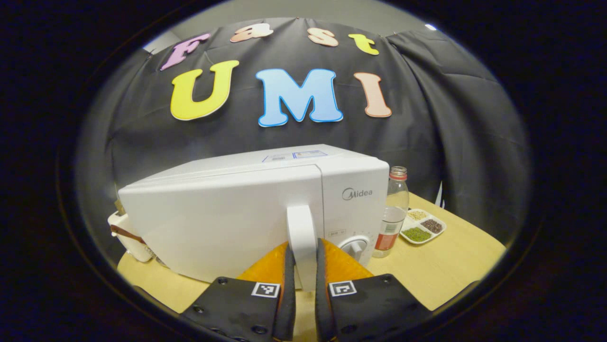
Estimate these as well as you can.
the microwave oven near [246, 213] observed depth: 13.6 centimeters
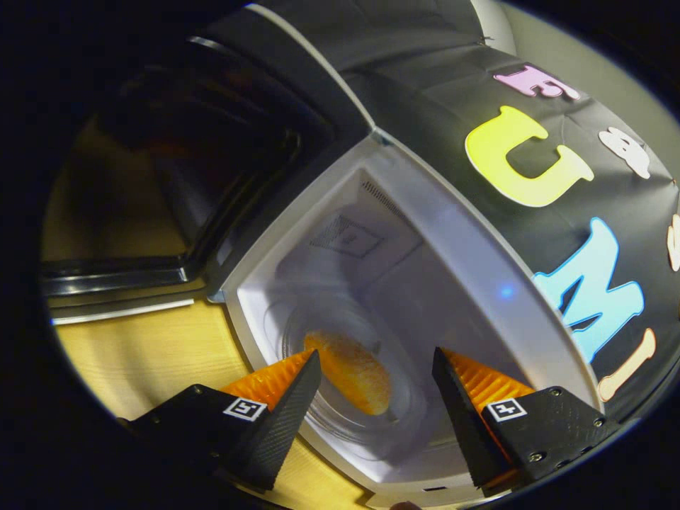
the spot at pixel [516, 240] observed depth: 39.4 centimeters
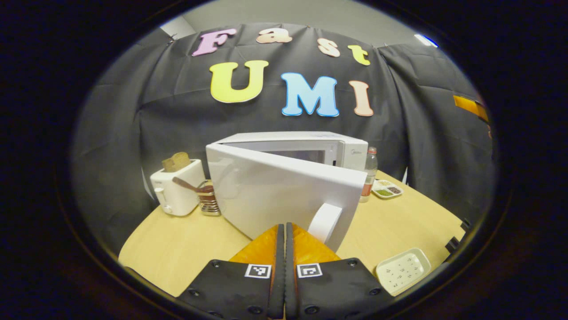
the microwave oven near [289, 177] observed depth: 17.2 centimeters
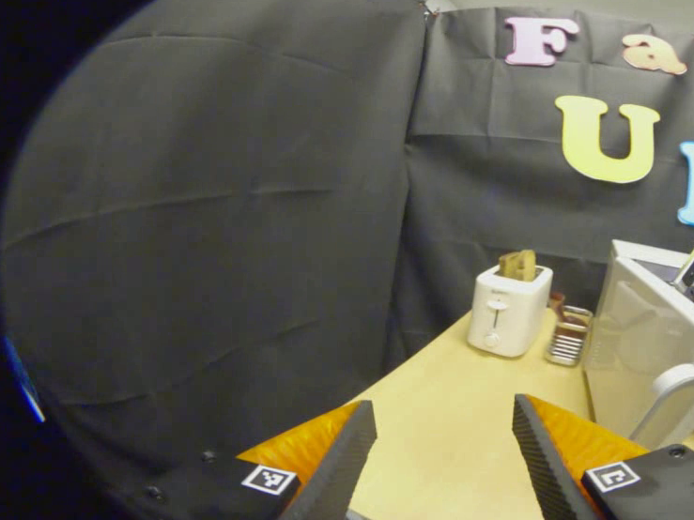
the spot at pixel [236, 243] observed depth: 64.7 centimeters
